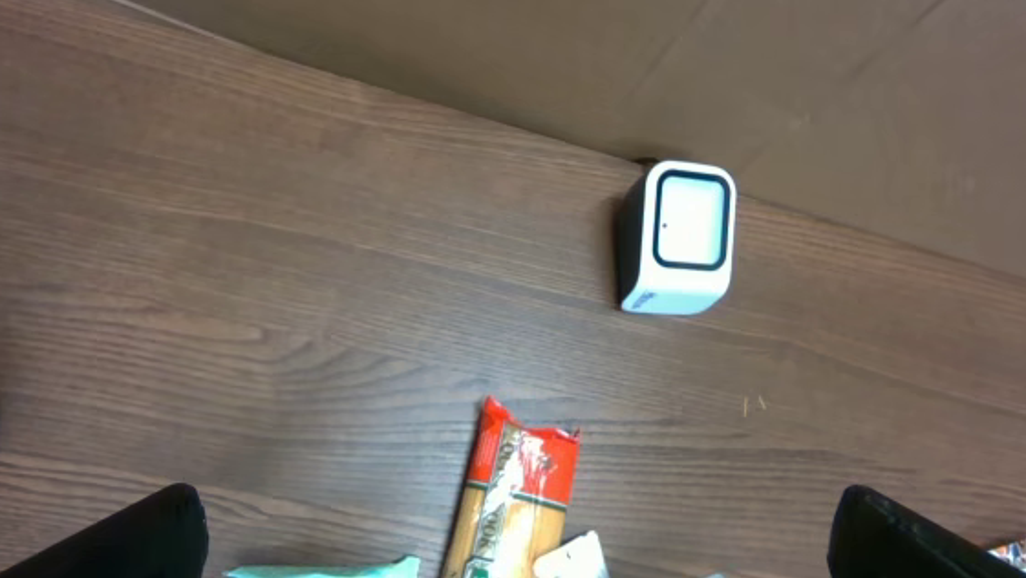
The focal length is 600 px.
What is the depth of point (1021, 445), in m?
0.640
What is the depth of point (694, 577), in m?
0.506
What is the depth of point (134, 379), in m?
0.443
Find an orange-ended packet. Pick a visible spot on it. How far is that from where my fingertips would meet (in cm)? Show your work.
Where the fingertips would meet: pixel (505, 519), depth ≈ 9.5 cm
Orange-ended packet: pixel (516, 496), depth ≈ 45.3 cm
Forward = object depth − fingertip depth = 45.3 − 9.5 = 35.8 cm
Right of the fingertips ≈ 0.5 cm
Down from the fingertips ≈ 10.9 cm
Distance = √(forward² + right² + down²) = √(35.8² + 0.5² + 10.9²) = 37.4 cm
